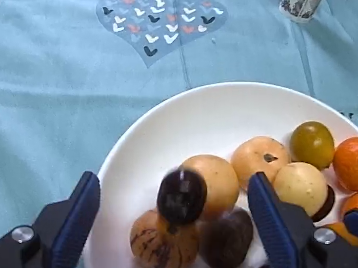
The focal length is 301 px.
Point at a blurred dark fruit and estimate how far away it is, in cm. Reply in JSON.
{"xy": [181, 196], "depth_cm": 14.8}
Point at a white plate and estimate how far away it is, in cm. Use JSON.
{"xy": [172, 125], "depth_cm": 22.4}
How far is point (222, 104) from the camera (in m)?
0.244
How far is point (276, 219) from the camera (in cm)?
8.9
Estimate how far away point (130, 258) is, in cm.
16.9
